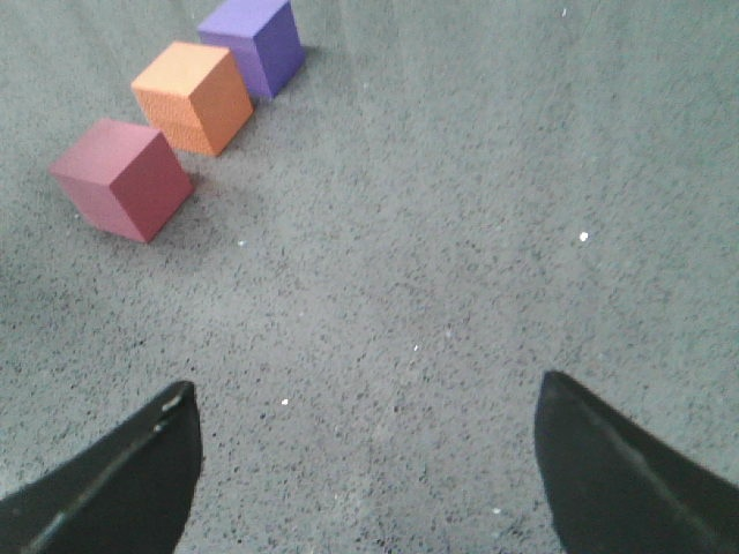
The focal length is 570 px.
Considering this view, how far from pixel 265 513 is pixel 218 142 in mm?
298

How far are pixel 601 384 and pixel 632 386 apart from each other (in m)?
0.01

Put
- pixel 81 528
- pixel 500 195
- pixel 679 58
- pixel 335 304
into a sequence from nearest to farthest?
pixel 81 528 < pixel 335 304 < pixel 500 195 < pixel 679 58

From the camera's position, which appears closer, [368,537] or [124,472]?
[124,472]

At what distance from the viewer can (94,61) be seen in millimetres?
607

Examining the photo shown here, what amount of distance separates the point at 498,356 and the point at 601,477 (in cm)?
23.9

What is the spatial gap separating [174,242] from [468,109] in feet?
0.83

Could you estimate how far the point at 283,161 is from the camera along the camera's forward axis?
459 millimetres

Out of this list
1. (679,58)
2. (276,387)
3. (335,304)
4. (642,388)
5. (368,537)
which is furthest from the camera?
(679,58)

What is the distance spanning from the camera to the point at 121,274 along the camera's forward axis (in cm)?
41.0

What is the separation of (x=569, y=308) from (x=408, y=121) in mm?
211

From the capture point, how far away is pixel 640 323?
32.3 centimetres

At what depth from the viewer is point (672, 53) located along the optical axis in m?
0.47

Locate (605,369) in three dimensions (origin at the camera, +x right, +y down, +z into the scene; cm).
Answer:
(13.0, 5.7, 31.0)

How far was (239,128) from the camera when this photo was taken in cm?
49.1

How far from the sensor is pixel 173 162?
0.42 m

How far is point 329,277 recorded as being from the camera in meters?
0.38

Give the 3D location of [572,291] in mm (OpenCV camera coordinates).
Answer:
(124, 17, 343)

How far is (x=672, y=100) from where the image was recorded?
0.43m

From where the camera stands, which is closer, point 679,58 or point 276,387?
point 276,387

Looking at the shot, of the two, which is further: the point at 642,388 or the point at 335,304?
the point at 335,304

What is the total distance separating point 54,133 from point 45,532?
0.56 metres

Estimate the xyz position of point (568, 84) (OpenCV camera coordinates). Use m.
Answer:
(0.164, -0.144, 0.462)
